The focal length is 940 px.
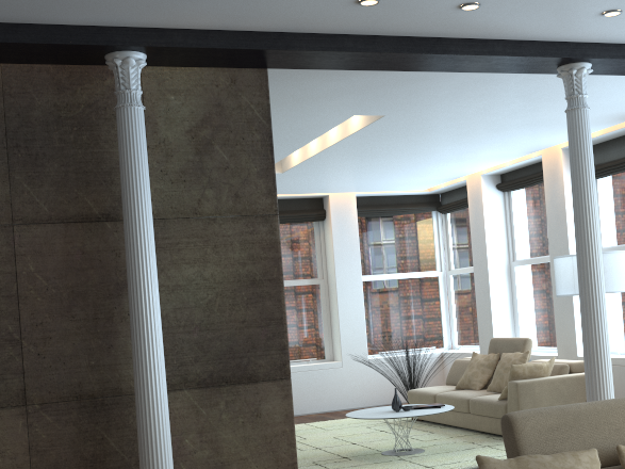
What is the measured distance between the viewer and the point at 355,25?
17.9ft

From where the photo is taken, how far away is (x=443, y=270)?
14011 millimetres

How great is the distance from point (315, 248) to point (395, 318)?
156cm

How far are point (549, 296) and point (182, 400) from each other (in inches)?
274

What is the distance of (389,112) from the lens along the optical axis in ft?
26.0

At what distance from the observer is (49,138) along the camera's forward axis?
543cm

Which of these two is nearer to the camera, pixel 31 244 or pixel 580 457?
pixel 580 457

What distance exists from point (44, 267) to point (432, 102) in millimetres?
3602

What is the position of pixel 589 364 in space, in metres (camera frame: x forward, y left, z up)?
(6.13, -1.83, -0.85)

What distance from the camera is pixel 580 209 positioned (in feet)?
20.4

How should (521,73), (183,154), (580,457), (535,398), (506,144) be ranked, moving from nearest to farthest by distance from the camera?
(580,457) < (183,154) < (521,73) < (535,398) < (506,144)

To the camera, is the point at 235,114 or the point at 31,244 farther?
the point at 235,114

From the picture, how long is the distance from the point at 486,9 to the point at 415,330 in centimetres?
889

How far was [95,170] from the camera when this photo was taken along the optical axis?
5.49 meters

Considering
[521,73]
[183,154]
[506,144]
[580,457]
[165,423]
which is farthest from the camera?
[506,144]

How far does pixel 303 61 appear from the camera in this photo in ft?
18.8

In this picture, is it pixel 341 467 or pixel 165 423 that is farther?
pixel 341 467

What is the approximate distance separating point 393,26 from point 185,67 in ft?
4.11

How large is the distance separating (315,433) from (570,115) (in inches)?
218

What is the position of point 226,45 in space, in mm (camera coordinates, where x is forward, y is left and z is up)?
(5366, 478, 1048)

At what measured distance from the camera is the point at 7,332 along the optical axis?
207 inches

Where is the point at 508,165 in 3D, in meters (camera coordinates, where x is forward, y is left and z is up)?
(11.61, -2.41, 0.84)

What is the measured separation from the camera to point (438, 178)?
12.3m
